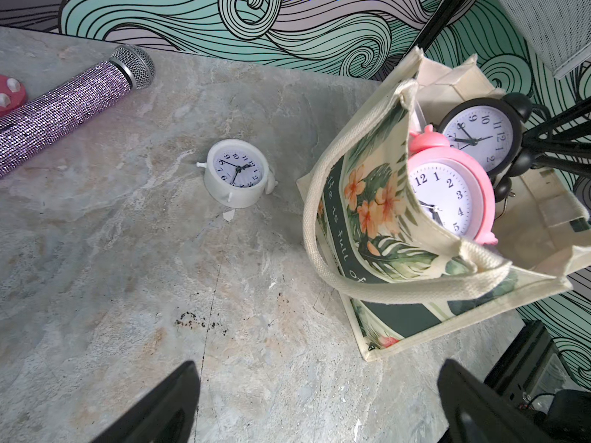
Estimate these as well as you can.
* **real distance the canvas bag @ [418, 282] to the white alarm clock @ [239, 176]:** 27.0 cm
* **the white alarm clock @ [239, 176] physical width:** 9.3 cm
